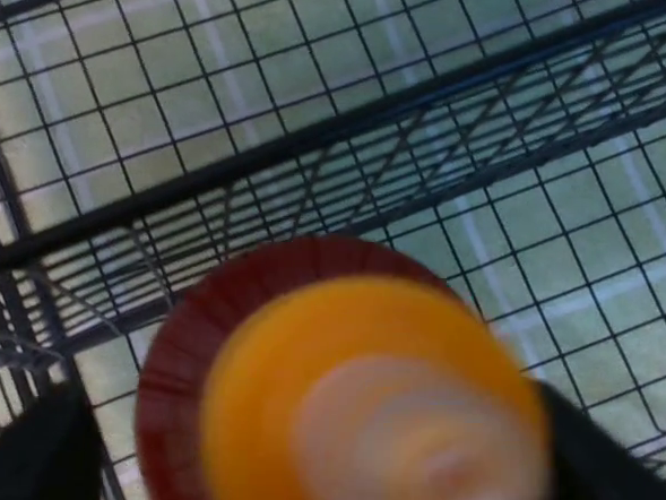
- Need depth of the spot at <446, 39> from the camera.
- 11.4 inches.
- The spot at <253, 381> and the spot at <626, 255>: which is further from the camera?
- The spot at <626, 255>.
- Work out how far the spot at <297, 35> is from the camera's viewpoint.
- 11.3 inches.
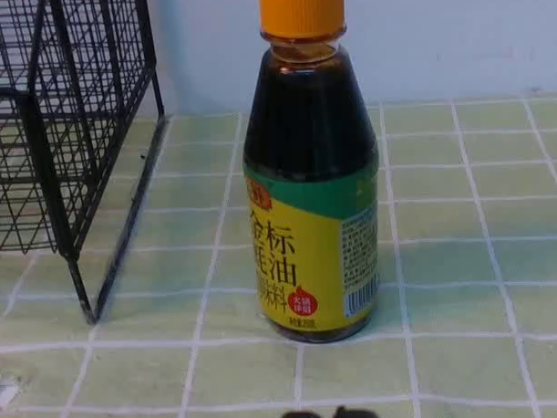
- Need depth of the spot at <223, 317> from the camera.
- 15.8 inches.
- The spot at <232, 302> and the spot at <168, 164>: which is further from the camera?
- The spot at <168, 164>.
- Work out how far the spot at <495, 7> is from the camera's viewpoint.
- 22.2 inches.
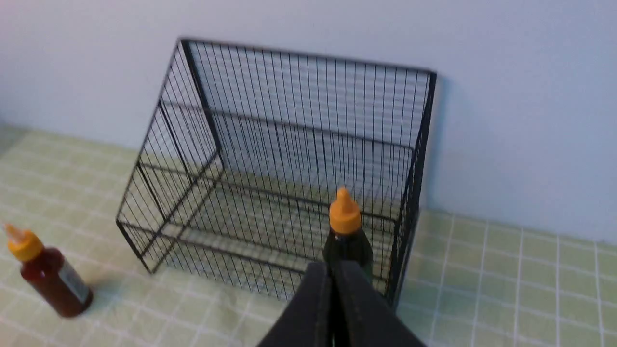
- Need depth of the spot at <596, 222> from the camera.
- 24.3 inches.
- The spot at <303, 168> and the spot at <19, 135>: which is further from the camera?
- The spot at <19, 135>.
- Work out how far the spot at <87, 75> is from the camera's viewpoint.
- 30.8 inches.
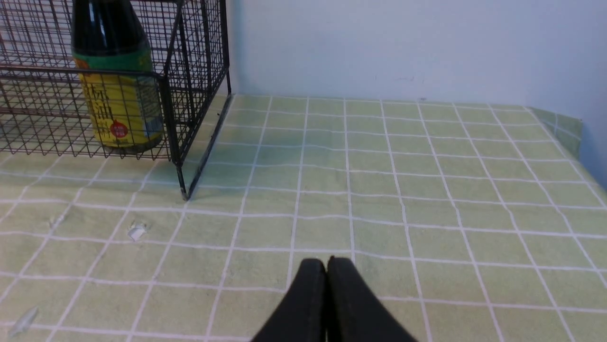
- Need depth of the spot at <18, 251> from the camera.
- 13.2 inches.
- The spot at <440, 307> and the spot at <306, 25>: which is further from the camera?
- The spot at <306, 25>.
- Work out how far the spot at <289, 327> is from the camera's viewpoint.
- 3.2 inches.
